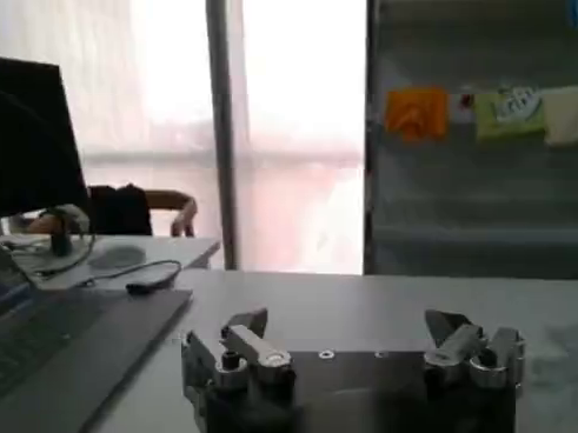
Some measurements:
Question: Distance of the point at (504,178) from the lens (m)? Return JSON.
Answer: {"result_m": 1.42}

Question: Say the depth of the point at (166,131). Answer in m. Return JSON.
Answer: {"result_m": 1.94}

Question: Quick one: depth of the point at (98,171) (m)? Return JSON.
Answer: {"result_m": 2.07}

Question: What distance is the point at (7,155) from the camera at (m)? Return JSON.
Answer: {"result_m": 0.86}

